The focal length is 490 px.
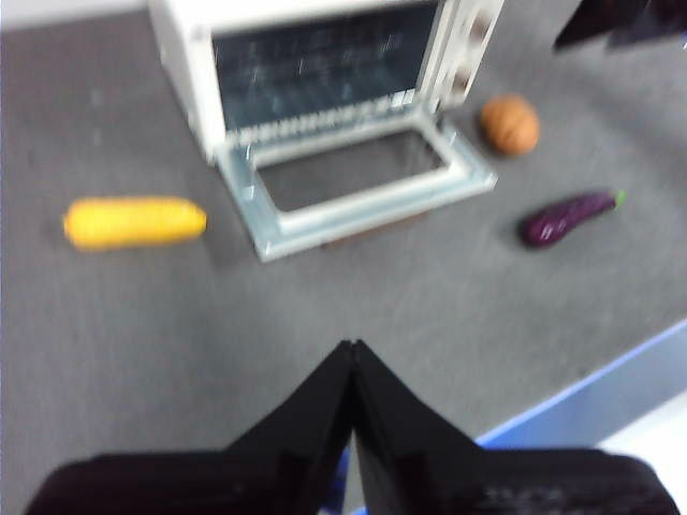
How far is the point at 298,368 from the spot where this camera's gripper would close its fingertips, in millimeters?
365

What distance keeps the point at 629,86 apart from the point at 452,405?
24.14 inches

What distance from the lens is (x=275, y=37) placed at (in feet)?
1.549

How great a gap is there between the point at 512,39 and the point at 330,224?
0.527m

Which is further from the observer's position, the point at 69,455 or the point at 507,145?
the point at 507,145

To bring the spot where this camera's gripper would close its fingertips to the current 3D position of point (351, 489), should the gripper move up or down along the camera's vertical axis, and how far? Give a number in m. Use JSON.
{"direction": "down", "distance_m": 0.173}

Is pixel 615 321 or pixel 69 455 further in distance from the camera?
pixel 615 321

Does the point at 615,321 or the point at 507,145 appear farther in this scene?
the point at 507,145

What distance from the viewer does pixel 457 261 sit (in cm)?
56.3

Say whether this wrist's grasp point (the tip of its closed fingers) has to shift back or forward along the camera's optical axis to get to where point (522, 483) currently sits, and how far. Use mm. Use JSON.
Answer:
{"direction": "back", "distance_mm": 71}

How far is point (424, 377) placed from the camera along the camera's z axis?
485 millimetres

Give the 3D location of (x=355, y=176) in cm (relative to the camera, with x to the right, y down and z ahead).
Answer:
(0.5, -10.3, 61.3)

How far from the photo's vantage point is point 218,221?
0.554 metres

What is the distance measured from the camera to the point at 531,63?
0.776 m

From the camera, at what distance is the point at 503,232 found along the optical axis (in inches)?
23.35

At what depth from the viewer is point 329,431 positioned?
8.7cm

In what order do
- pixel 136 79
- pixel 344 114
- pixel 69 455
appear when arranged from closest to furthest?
pixel 69 455 → pixel 344 114 → pixel 136 79

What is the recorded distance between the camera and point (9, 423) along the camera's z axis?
1.379 ft

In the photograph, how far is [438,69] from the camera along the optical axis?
606 mm

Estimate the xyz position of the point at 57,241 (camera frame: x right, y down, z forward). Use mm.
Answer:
(-310, -17, 516)

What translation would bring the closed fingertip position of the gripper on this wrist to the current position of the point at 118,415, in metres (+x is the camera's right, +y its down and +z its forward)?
(-0.207, 0.110, 0.311)

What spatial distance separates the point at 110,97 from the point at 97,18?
0.171 metres

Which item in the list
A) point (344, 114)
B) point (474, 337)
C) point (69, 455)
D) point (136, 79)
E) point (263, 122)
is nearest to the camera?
point (69, 455)

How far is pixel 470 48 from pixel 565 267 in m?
0.286

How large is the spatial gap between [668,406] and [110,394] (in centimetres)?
54.6

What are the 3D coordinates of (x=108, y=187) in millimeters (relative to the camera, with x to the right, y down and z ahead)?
(-277, -81, 560)

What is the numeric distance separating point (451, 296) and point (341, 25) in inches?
12.05
